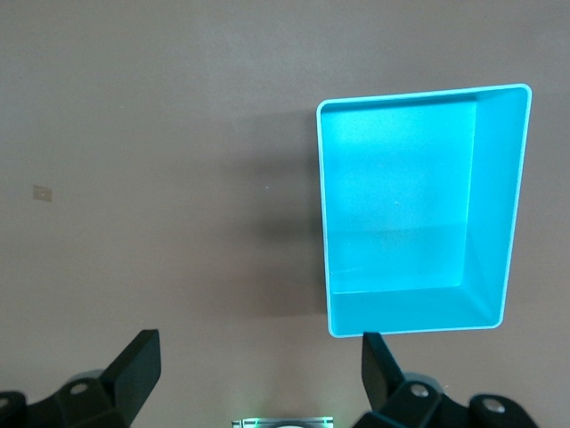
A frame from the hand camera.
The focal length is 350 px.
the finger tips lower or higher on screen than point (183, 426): Higher.
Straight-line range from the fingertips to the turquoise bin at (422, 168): 424 mm.
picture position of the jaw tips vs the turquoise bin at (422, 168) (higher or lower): Lower.
